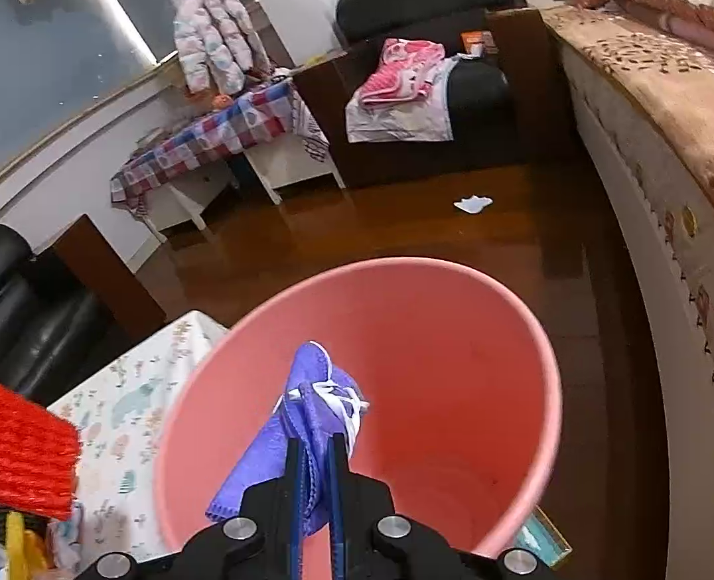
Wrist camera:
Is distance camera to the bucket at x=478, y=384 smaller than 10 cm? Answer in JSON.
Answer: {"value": false}
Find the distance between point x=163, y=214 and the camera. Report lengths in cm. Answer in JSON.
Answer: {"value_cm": 212}
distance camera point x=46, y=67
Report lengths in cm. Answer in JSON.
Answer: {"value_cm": 153}
